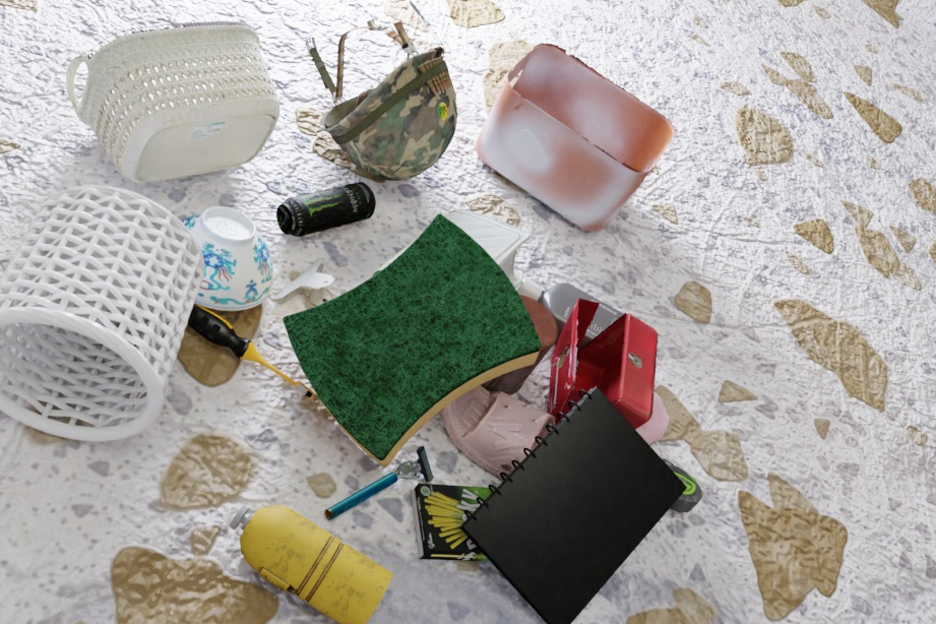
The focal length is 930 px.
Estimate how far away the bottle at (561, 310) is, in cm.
129.9
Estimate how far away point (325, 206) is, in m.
1.225
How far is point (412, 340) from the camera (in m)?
1.029
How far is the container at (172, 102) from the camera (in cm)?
119.0
